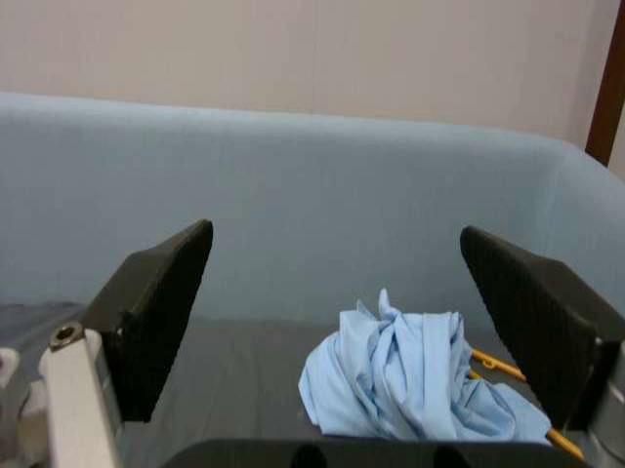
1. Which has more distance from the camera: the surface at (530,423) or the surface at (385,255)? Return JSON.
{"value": "surface at (385,255)"}
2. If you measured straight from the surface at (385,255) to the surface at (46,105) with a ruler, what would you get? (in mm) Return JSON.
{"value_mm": 834}
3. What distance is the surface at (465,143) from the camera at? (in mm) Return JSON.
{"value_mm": 749}
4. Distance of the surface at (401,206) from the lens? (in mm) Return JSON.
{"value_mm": 756}
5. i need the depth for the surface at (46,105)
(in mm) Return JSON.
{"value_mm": 723}
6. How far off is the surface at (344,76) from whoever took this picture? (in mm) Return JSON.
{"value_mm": 829}
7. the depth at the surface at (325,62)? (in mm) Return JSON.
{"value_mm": 820}
